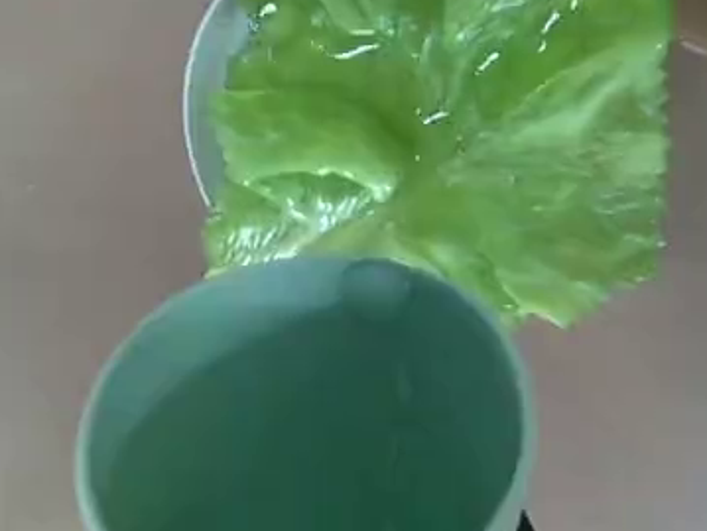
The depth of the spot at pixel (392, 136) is 0.194 metres.
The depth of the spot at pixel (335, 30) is 0.189 metres.
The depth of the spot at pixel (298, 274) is 0.139 metres.
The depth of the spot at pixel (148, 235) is 0.330 metres.
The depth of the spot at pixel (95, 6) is 0.287 metres.
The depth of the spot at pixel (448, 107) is 0.185 metres.
